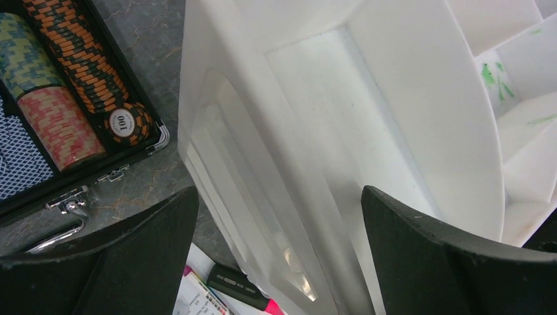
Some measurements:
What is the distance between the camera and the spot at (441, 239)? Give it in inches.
About 3.2 in
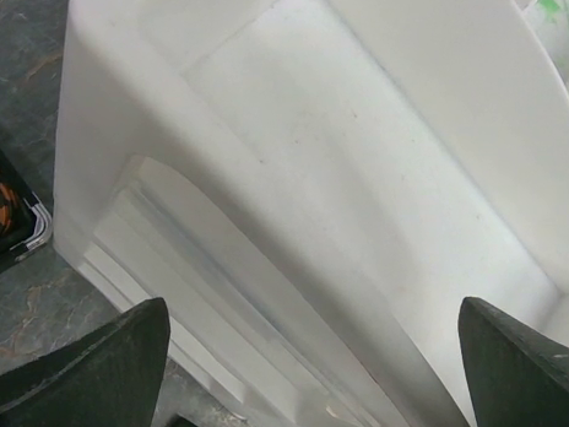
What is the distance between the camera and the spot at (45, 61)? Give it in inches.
About 13.5 in
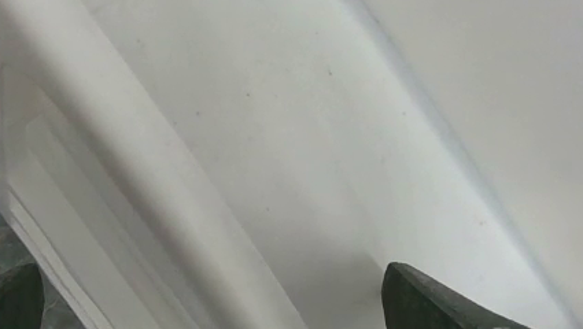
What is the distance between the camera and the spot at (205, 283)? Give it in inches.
About 3.7 in
